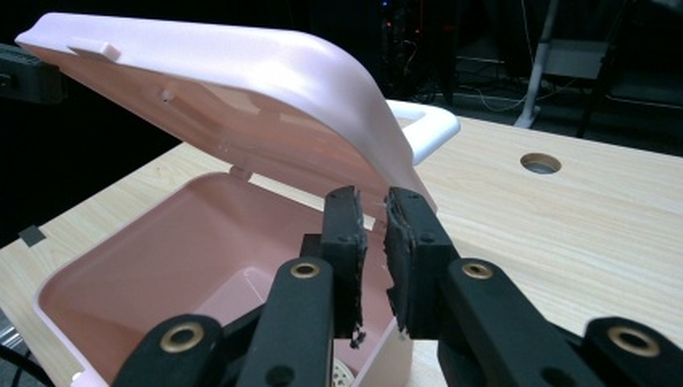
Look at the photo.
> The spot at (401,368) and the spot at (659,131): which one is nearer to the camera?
spot at (401,368)
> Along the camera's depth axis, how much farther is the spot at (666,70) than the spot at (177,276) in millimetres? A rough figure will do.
716
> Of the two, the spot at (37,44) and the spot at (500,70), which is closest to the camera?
spot at (37,44)
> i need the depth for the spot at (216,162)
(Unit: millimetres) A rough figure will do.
567
